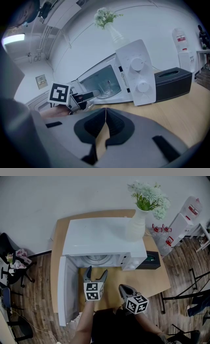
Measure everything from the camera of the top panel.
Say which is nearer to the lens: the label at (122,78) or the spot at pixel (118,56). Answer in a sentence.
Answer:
Depth-wise, of the label at (122,78) and the spot at pixel (118,56), the nearer is the spot at pixel (118,56).
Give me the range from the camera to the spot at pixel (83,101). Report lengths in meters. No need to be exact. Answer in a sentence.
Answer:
The spot at pixel (83,101) lies at roughly 0.16 m from the camera.
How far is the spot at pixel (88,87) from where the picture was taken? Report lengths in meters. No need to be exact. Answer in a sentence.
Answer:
The camera is separated from the spot at pixel (88,87) by 0.42 m.
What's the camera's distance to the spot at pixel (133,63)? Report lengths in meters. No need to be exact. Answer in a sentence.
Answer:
The camera is separated from the spot at pixel (133,63) by 0.13 m.
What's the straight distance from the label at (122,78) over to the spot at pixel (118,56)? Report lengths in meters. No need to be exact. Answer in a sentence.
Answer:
The actual distance between the label at (122,78) and the spot at pixel (118,56) is close to 0.09 m.
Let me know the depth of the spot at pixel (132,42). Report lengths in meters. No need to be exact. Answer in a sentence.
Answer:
As far as I can tell, the spot at pixel (132,42) is 0.11 m from the camera.
